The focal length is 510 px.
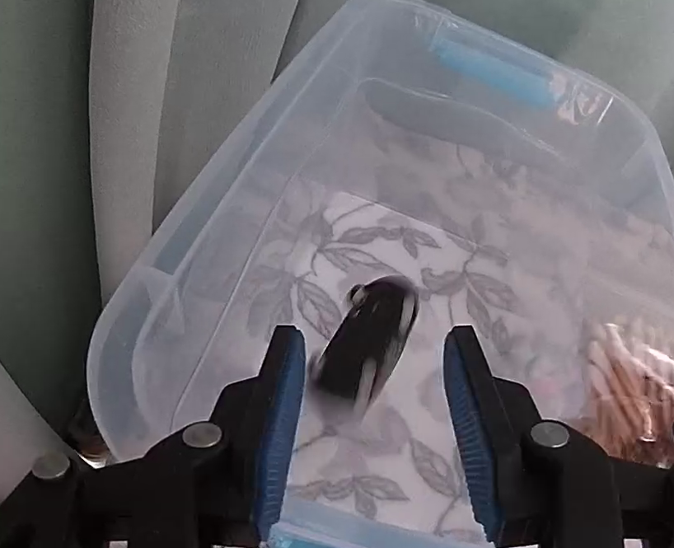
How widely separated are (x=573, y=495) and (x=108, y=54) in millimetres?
226

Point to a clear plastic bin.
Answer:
[176, 255]

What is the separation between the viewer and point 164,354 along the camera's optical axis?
5.35 inches

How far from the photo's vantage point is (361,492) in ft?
0.870

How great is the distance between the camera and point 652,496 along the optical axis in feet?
0.210

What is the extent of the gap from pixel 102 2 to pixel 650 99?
1.315ft

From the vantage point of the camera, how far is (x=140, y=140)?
23.6 cm

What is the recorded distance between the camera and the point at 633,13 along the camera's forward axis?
0.923ft

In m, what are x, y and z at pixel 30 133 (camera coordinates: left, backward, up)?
(0.158, -0.216, 0.066)

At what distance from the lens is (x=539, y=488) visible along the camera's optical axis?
2.73 inches

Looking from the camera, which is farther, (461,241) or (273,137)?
(461,241)

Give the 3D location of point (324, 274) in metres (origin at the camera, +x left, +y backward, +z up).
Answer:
(0.009, -0.347, -0.001)

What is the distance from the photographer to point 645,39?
0.296 m

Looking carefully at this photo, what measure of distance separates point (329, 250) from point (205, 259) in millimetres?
209

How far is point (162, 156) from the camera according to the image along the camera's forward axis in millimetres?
315

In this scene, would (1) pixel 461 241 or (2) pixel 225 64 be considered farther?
(1) pixel 461 241

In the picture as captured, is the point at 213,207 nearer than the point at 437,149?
Yes

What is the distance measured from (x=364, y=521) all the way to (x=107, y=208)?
0.231 meters
